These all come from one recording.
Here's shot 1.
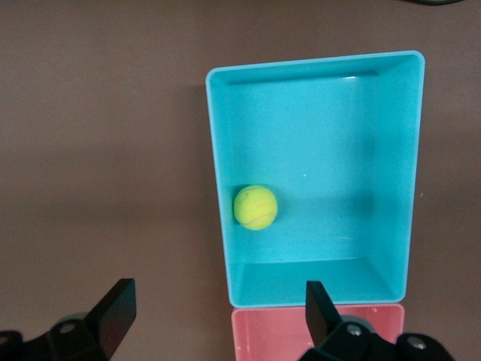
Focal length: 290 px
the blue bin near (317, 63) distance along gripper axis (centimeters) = 18
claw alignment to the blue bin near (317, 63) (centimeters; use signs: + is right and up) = (+9, +17)
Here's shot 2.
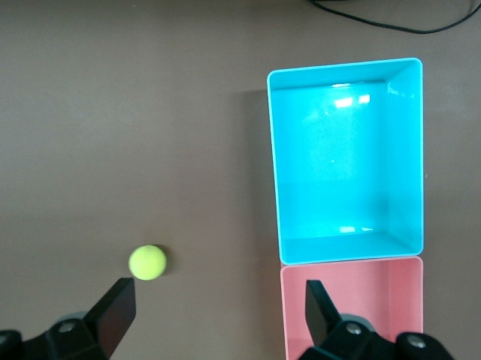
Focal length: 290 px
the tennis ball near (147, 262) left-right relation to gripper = left
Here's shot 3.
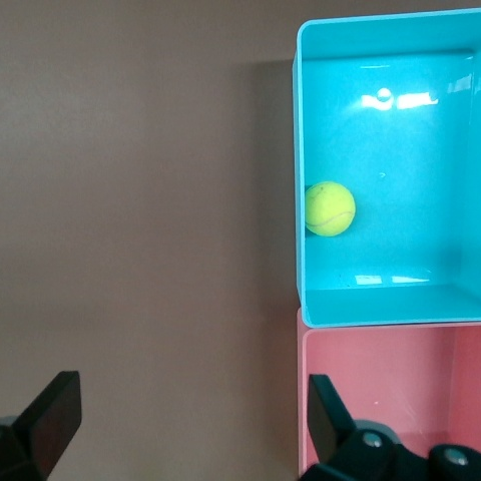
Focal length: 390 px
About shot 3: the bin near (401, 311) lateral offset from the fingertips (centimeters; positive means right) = +22
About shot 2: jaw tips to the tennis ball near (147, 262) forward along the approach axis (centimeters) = 38
